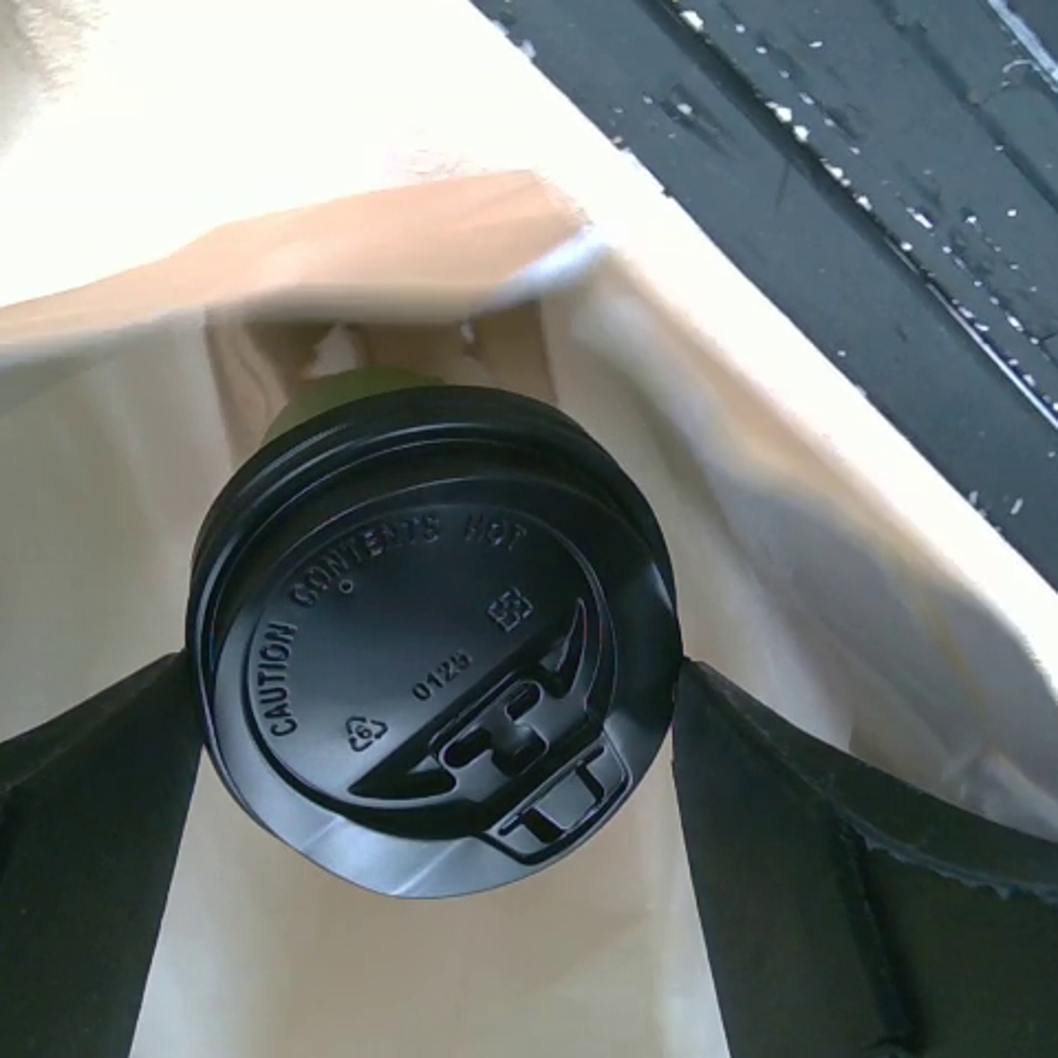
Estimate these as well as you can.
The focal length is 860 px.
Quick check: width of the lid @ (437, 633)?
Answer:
7.9cm
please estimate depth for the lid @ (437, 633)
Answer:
14.2cm
